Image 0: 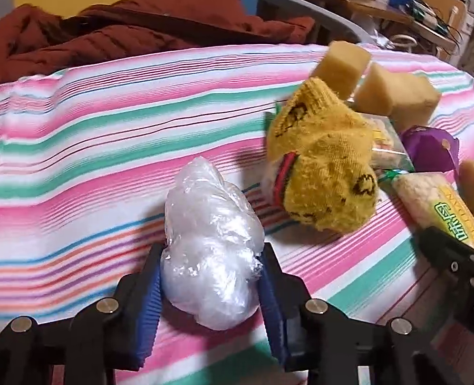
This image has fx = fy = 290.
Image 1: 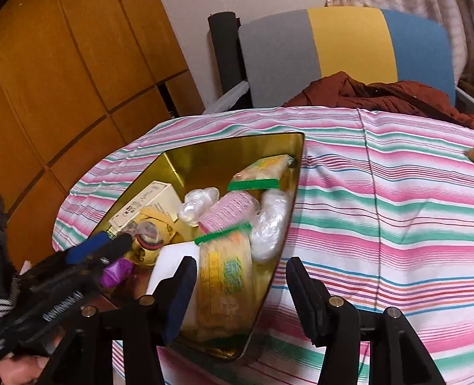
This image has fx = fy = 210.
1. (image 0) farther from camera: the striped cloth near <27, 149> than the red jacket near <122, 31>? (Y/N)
N
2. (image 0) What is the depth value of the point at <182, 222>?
The point at <182, 222> sits about 4.5 inches away.
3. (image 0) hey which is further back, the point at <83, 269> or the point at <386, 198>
Probably the point at <386, 198>.
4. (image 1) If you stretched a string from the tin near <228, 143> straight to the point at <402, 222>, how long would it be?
They're about 10.6 inches apart.
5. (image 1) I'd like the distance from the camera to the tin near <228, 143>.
Somewhere near 12.6 inches.
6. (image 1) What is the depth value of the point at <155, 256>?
It's roughly 8.0 inches from the lens.
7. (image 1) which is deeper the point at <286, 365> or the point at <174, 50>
I think the point at <174, 50>.
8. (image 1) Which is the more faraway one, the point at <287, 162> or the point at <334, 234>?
The point at <287, 162>.
